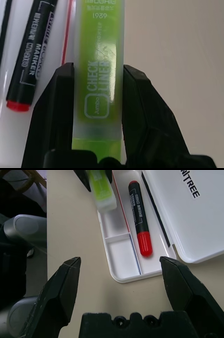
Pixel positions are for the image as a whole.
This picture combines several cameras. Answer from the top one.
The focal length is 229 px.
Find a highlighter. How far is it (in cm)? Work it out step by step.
Pixel: (99, 59)
Endpoints: (75, 70), (122, 72)
Span in the image = √((122 - 75)² + (72 - 70)²) = 47 px
Real span ≈ 2.2 cm
Depth = focal length × real span / span in the image = 229 × 2.2 / 47 = 10.7 cm
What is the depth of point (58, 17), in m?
0.174
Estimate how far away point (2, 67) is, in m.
0.168
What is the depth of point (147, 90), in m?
0.093
